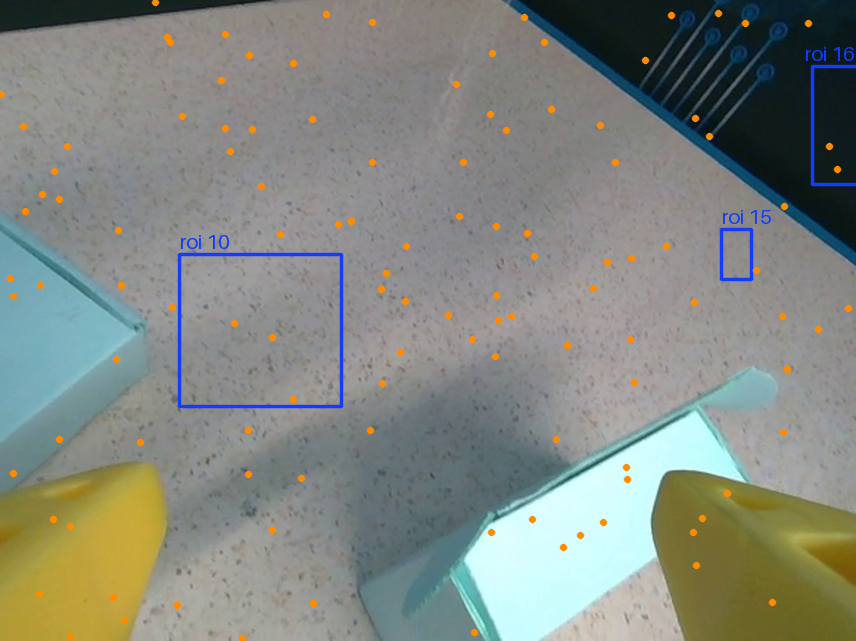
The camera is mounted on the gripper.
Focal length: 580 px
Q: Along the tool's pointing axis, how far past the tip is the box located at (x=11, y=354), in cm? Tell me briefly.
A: About 14.1 centimeters.
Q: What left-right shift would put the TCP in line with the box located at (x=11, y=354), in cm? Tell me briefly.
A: Just about 17.8 centimeters left.
